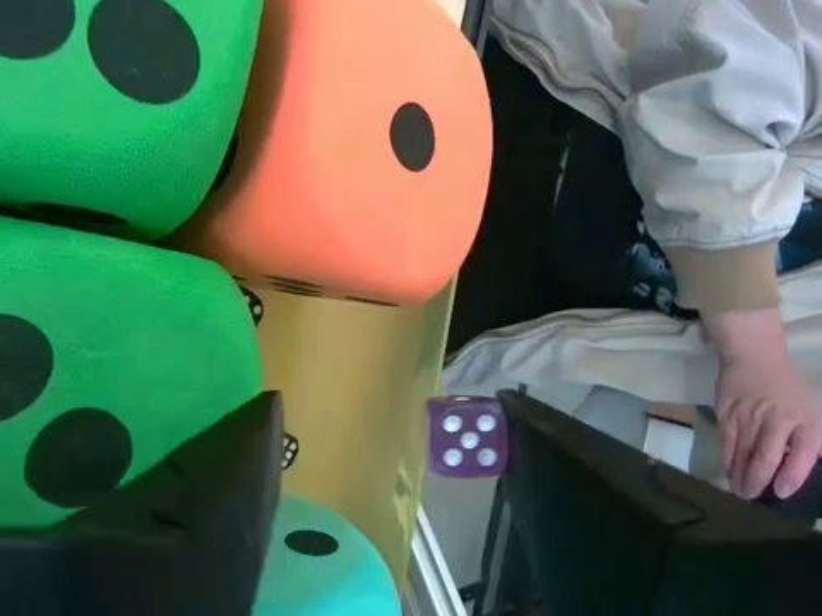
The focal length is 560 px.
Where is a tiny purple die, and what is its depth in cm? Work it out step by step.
Position in the image: (470, 444)
Endpoints: (467, 397), (467, 476)
Size in pixels = 476 - 397 = 79 px
Physical size: about 1.4 cm
Depth = focal length * physical size / size in pixels = 560 * 1.4 / 79 = 9.9 cm
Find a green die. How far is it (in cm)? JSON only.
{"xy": [43, 105], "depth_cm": 7.8}
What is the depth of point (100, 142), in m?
0.084
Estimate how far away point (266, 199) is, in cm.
11.8
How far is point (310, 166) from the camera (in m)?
0.120
